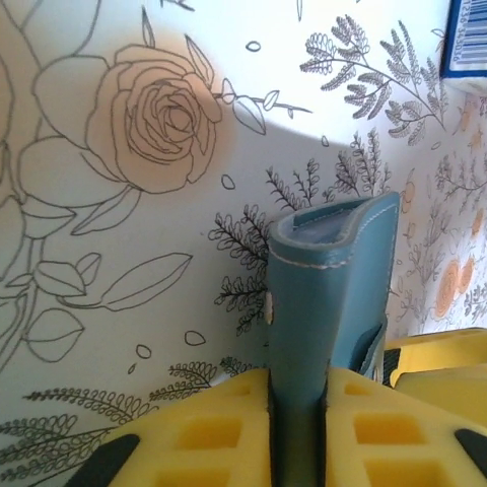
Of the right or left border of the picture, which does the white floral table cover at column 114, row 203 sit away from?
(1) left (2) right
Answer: 2
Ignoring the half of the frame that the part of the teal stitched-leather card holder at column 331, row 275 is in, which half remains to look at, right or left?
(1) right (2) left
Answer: 2
